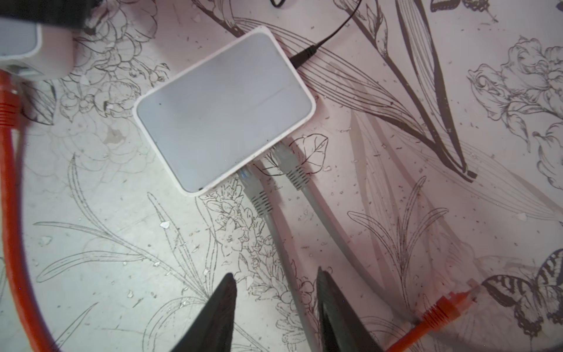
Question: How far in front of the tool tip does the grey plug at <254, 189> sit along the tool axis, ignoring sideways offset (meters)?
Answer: 0.055 m

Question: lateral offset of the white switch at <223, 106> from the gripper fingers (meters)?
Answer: left by 0.032 m

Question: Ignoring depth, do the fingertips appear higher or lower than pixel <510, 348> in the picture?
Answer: higher

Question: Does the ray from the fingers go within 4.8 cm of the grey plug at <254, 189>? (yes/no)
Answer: yes

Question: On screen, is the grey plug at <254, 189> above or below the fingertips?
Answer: above

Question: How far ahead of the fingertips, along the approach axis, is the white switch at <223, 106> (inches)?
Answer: 2.8 in

